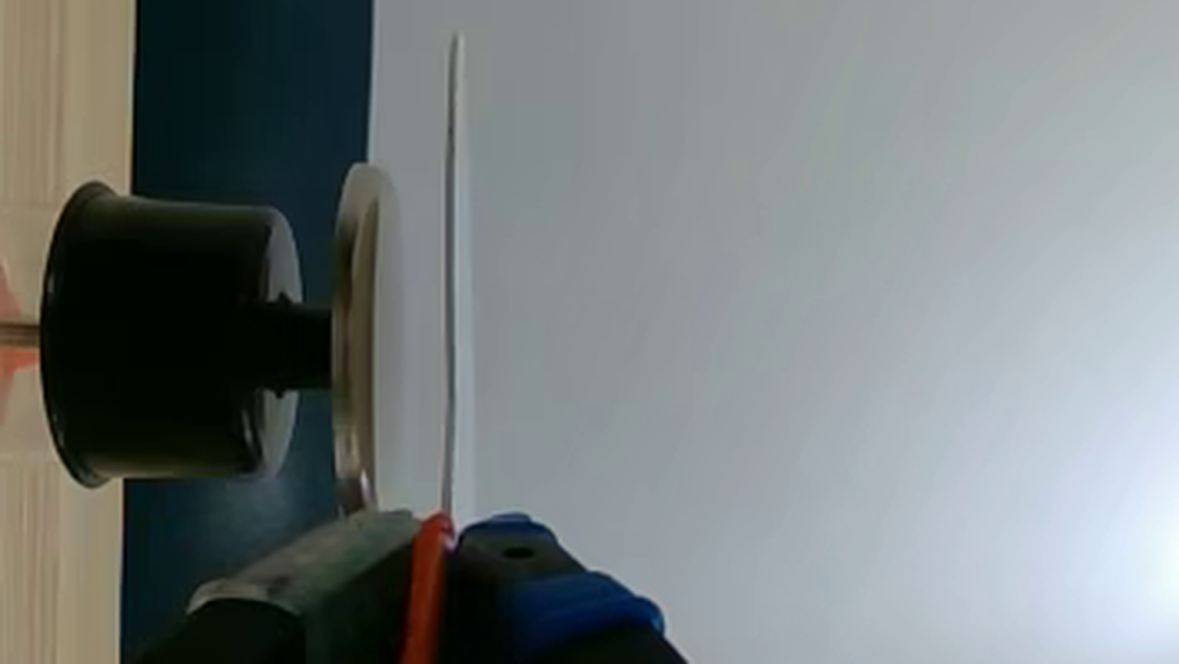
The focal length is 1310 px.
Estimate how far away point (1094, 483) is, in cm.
157.7
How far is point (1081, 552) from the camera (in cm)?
171.8
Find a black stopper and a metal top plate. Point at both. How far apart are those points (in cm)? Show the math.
Black stopper: at (174, 336), depth: about 15.6 cm
Metal top plate: at (366, 336), depth: about 15.1 cm
Offset in the image plane: about 2.4 cm
Depth offset = 15.6 - 15.1 = 0.5 cm
Distance = sqrt(offset in the image plane^2 + depth offset^2) = sqrt(2.4^2 + 0.5^2) = 2.5 cm
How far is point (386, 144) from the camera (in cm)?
116.4
